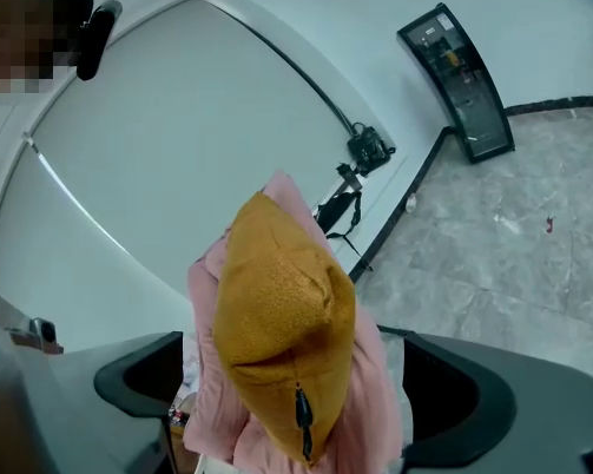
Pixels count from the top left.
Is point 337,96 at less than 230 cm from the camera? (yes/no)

Yes

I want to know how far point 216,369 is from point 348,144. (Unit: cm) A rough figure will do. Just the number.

157

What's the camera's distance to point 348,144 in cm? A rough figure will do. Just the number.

128

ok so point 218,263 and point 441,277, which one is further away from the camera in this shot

point 441,277

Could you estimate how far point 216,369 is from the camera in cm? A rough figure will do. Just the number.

49

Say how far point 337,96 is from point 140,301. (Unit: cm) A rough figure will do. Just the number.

194

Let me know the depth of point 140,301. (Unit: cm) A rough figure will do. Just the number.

85

